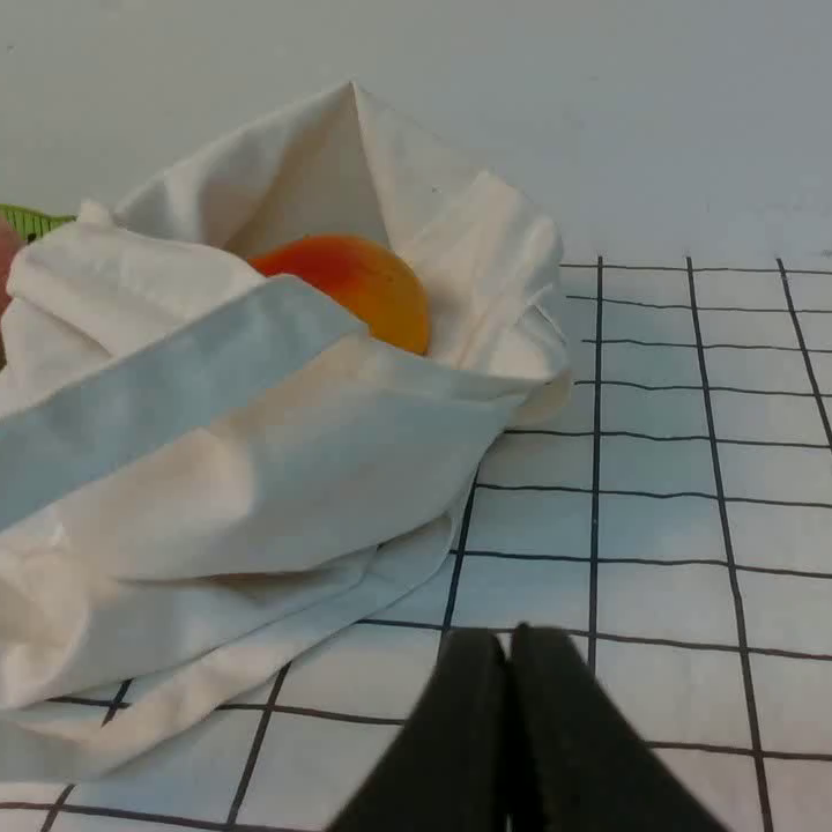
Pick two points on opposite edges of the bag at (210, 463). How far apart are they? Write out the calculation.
Actual size: about 15.4 cm
Opposite edges: (7, 309), (395, 603)
Apparent size = sqrt((395 - 7)^2 + (603 - 309)^2) = 487 px
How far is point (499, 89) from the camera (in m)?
0.52
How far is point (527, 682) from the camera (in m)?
0.10
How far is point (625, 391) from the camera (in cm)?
46.0
